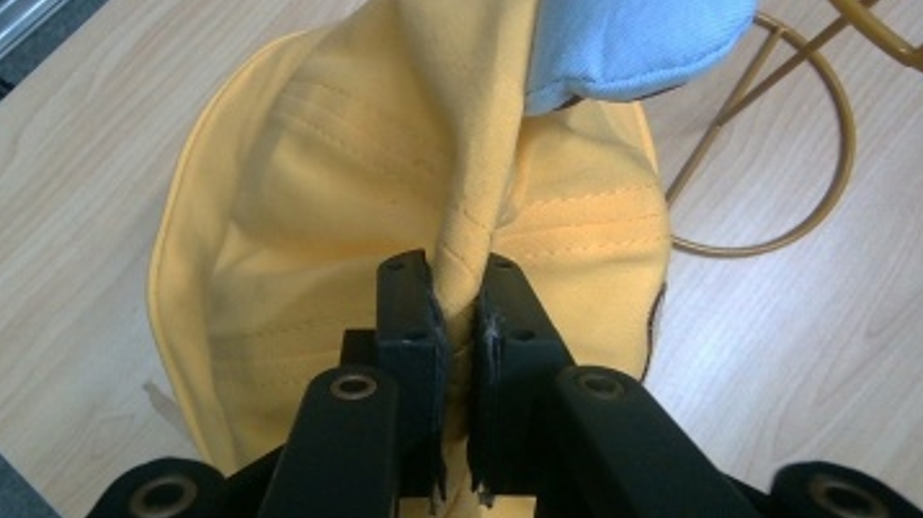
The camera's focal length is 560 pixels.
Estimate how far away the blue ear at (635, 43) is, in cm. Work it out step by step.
True size ≈ 3.2 cm
Edges: (534, 43), (733, 43)
Apparent size = 733 - 534 = 199 px
Distance = focal length · true size / apparent size = 560 · 3.2 / 199 = 9.0 cm
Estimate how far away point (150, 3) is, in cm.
35.3
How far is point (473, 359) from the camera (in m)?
0.093
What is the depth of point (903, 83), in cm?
33.6
